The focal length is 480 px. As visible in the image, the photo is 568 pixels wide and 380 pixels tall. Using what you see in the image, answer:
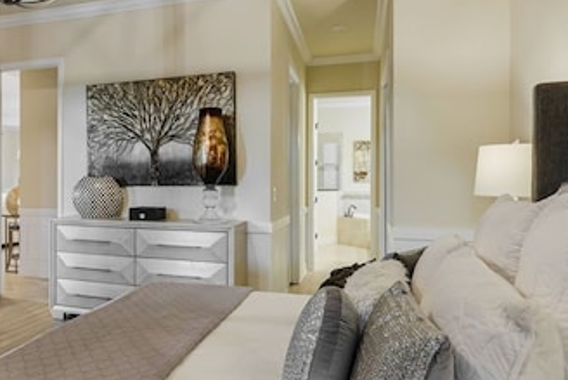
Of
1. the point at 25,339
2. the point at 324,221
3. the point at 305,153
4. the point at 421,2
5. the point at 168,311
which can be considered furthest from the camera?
the point at 324,221

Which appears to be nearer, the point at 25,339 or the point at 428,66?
the point at 25,339

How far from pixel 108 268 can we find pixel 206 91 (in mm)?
1629

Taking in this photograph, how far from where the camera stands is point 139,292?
2.19m

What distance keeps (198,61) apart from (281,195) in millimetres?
1425

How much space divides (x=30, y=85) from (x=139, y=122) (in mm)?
2219

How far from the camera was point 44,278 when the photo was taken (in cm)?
504

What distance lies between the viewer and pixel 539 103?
7.74ft

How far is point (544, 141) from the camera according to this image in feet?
7.71

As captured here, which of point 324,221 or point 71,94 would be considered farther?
point 324,221

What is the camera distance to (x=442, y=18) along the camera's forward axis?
3689 mm

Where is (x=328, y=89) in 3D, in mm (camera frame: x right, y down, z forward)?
(492, -1283, 6367)

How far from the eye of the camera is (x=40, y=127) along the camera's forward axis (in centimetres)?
513

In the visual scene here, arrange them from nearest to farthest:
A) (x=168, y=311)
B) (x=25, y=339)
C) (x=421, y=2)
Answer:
1. (x=168, y=311)
2. (x=25, y=339)
3. (x=421, y=2)

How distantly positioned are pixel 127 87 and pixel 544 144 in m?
2.99

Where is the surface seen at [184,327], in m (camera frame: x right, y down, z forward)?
(-0.38, 0.51, 1.76)

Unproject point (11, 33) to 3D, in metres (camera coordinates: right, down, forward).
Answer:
(-2.68, -1.54, 4.23)

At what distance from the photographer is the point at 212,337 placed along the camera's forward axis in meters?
1.72

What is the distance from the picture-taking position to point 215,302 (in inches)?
83.6

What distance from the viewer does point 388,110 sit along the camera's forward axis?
425cm

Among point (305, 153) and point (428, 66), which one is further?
point (305, 153)

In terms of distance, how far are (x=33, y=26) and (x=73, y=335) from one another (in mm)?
3723

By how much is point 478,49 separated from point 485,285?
2.88 meters
